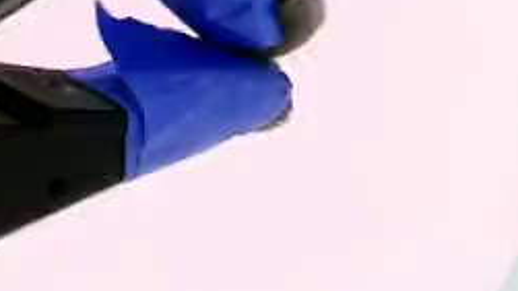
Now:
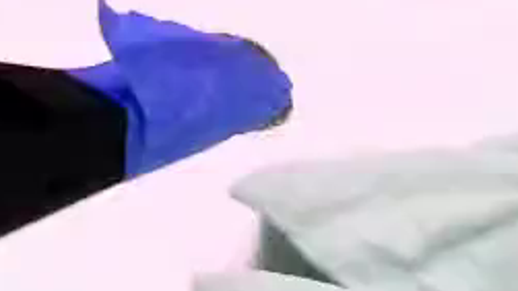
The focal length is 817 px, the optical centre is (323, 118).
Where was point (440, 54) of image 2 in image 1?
out of view
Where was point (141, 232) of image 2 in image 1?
out of view
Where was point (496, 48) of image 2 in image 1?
out of view
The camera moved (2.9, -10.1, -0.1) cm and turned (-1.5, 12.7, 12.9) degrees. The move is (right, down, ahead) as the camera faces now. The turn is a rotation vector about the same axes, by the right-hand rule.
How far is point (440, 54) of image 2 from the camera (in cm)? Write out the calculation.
Same point in image 1: out of view, so can't triangulate
Estimated depth ≈ 24.9 cm
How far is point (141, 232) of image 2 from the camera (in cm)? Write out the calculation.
Same point in image 1: out of view, so can't triangulate
Estimated depth ≈ 28.2 cm
